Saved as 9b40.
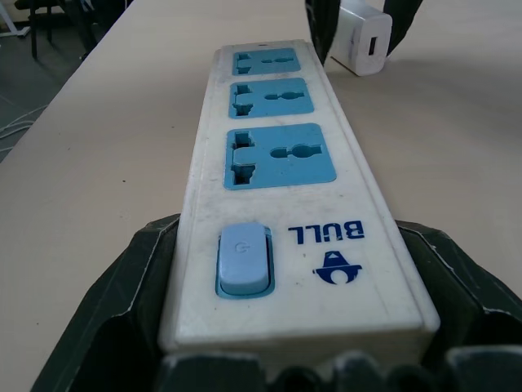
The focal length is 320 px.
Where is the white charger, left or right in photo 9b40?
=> Right.
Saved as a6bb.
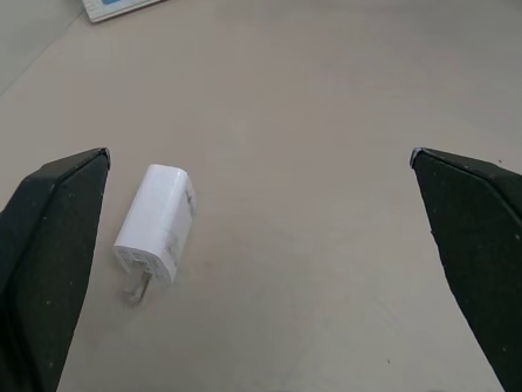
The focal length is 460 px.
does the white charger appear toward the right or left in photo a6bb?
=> Left.
